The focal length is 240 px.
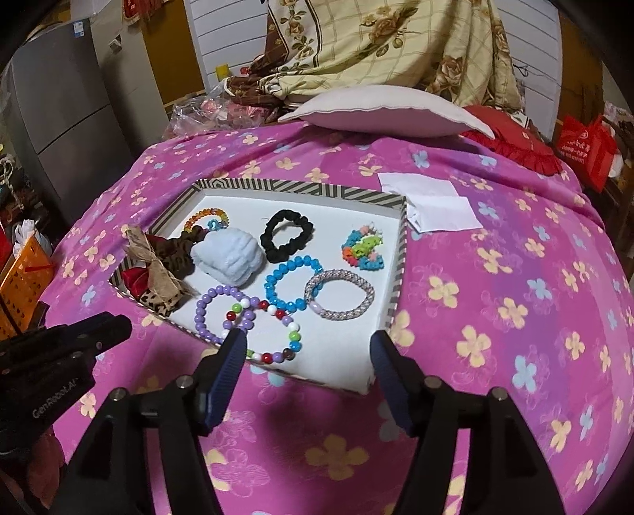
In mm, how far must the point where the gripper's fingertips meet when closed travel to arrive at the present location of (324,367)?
76

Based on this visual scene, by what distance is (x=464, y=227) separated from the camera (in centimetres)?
27.0

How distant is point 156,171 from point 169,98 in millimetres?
913

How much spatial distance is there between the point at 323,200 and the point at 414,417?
0.29m

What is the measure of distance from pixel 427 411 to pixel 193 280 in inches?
10.67

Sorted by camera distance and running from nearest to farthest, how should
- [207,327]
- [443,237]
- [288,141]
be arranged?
[207,327], [443,237], [288,141]

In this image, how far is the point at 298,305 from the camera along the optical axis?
0.23 m

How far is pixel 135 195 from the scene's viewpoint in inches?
18.97

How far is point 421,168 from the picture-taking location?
0.37m

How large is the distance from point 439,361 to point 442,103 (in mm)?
460

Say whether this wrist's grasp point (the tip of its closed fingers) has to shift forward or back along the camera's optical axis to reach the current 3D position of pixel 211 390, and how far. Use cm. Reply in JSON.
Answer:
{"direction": "back", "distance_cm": 5.8}

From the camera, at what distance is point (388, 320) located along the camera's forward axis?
0.595 ft

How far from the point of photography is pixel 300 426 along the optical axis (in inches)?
6.37

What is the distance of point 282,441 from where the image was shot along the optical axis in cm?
15.5

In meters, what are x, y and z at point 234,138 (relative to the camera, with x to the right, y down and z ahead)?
(-0.202, -0.375, 0.594)

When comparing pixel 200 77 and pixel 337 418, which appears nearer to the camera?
pixel 337 418

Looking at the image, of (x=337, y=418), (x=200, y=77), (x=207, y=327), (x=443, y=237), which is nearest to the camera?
(x=337, y=418)

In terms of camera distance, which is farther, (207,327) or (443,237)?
(443,237)

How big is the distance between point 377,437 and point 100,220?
707mm

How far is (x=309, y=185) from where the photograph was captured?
305 millimetres

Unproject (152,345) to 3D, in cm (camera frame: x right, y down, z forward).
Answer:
(-16.9, 8.2, 22.1)

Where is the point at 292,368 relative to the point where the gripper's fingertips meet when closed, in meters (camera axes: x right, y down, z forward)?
(-0.012, 0.045, 0.064)

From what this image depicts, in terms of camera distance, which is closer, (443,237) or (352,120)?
(443,237)

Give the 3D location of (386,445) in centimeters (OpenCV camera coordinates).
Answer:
(6.1, 13.3, 14.2)

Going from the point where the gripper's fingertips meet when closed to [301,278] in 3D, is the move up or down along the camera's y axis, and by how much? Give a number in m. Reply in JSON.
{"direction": "up", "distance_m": 0.029}

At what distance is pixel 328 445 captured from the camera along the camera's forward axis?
0.490ft

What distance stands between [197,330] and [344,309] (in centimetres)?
14.7
